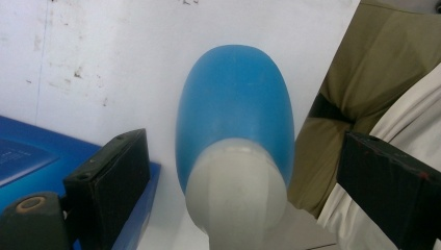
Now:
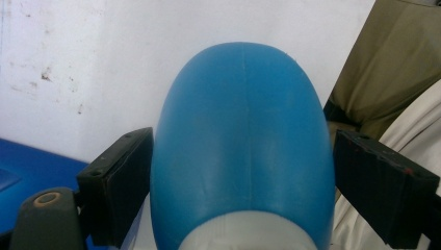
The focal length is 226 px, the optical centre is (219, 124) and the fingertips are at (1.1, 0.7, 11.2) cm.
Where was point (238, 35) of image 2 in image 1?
[238, 40]
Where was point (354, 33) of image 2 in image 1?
[338, 38]
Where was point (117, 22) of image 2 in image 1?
[138, 29]
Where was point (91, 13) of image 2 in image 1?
[117, 21]
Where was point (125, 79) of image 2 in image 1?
[143, 76]
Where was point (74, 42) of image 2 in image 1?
[102, 45]
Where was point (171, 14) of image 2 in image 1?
[183, 21]
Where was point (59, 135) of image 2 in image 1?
[87, 125]
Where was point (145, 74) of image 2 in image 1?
[160, 72]
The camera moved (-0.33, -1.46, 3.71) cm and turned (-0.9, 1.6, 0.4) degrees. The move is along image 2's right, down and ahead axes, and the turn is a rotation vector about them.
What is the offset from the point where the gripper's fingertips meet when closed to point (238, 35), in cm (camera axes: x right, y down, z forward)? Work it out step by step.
Match in image 1: (238, 40)
Lens distortion: small
Corrected for the turn = (238, 40) rotated by (0.9, -1.6, -0.4) degrees = (231, 36)
Parallax in x = 231 - 238 = -7 px, too small to triangulate
Estimated depth ≈ 20.4 cm
Right of the camera = (x - centre x) × depth / focal length = (238 - 219) × 20.4 / 226 = 1.7 cm
Down from the camera = (y - centre y) × depth / focal length = (35 - 124) × 20.4 / 226 = -8.0 cm
Offset = (right, down, depth) - fingertips = (1.7, -8.0, 20.4) - (1.1, 0.7, 11.2) = (0.6, -8.7, 9.2) cm
Between the fingers? no
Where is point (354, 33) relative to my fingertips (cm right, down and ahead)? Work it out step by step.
Match in image 1: (338, 38)
Lens distortion: small
Corrected for the turn = (338, 38) rotated by (0.9, -1.6, -0.4) degrees = (330, 34)
Parallax in x = 330 - 354 = -24 px
Pixels from centre = 330 - 219 = 111 px
Depth = (focal length × move right - pixels from centre × move ahead) / parallax = (226 × (-0.33) - 111 × 3.71) / (-24) = (-74.58 - 411.81) / (-24) = -486.39 / (-24) = 20.3 cm
Right of the camera = (x - centre x) × depth / focal length = (354 - 219) × 20.3 / 226 = 12.1 cm
Down from the camera = (y - centre y) × depth / focal length = (33 - 124) × 20.3 / 226 = -8.2 cm
Offset = (right, down, depth) - fingertips = (12.1, -8.2, 20.3) - (1.1, 0.7, 11.2) = (11.0, -8.9, 9.1) cm
Between the fingers? no
